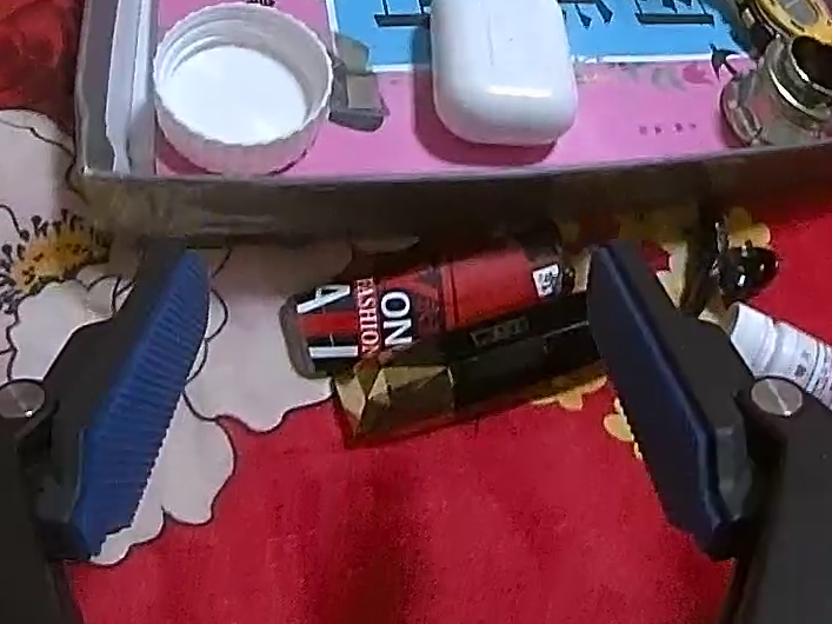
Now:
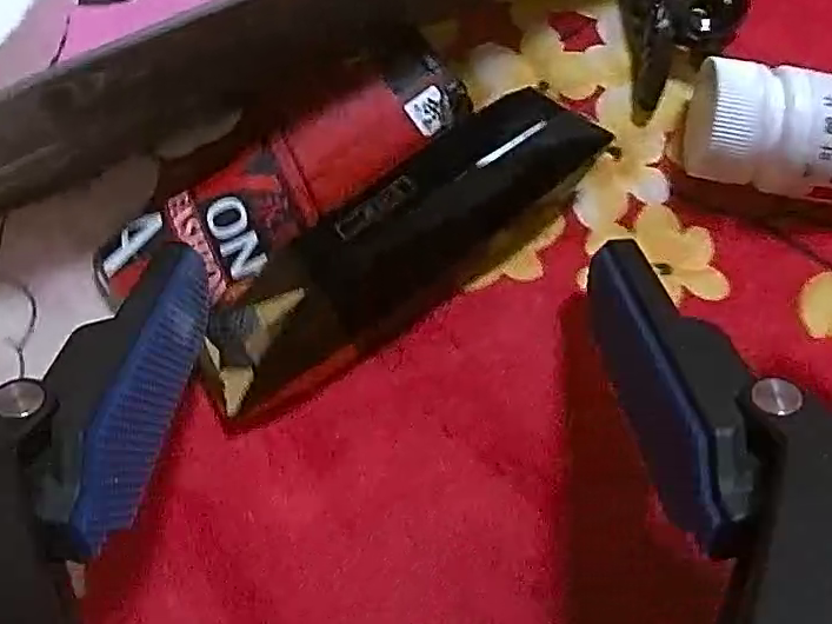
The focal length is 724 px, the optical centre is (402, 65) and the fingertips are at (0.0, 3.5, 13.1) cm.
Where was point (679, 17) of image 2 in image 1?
[726, 270]
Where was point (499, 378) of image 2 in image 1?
[538, 470]
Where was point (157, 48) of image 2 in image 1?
[393, 187]
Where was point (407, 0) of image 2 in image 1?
[554, 203]
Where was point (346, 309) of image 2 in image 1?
[458, 391]
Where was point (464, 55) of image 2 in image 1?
[579, 250]
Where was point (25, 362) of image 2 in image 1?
[209, 352]
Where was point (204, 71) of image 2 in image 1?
[414, 209]
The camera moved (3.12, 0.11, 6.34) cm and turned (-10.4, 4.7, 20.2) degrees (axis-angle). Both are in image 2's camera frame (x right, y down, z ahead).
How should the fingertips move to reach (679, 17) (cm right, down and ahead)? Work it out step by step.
Same point in image 1: (726, 270)
Lens distortion: too large to triangulate
Estimated depth: about 14.7 cm
Right of the camera: about 5.9 cm
Down from the camera: about -1.0 cm
Offset = (right, down, depth) - fingertips = (5.9, -1.0, 14.7) - (0.0, 3.5, 13.1) = (5.9, -4.5, 1.6) cm
Would the fingertips close on that exact spot? no
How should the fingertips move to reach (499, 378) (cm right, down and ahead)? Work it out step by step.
Same point in image 1: (538, 470)
Lens distortion: too large to triangulate
Estimated depth: about 12.0 cm
Right of the camera: about 1.7 cm
Down from the camera: about 5.6 cm
Offset = (right, down, depth) - fingertips = (1.7, 5.6, 12.0) - (0.0, 3.5, 13.1) = (1.7, 2.1, -1.1) cm
Would the fingertips close on that exact spot? maybe
